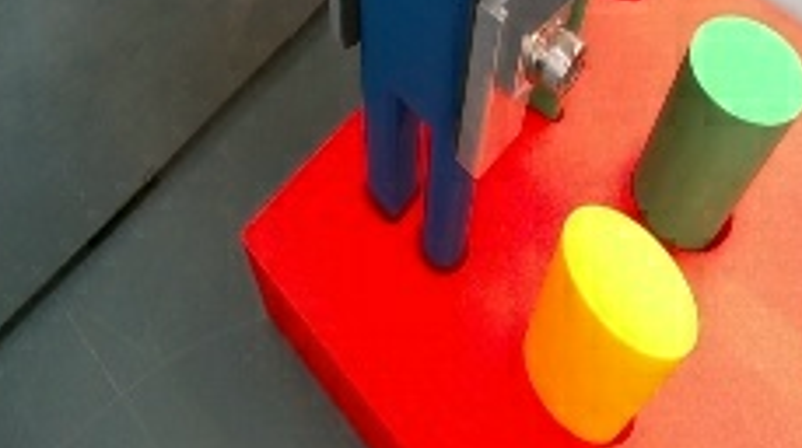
<question>How much does the yellow cylinder seen at column 614, row 313 measure along its longest side?
(A) 10.8 cm
(B) 22.4 cm
(C) 5.3 cm</question>
<answer>C</answer>
<question>Can you tell me which is farther away, the yellow cylinder seen at column 614, row 313 or the green cylinder seen at column 740, row 85?
(A) the yellow cylinder
(B) the green cylinder</question>
<answer>B</answer>
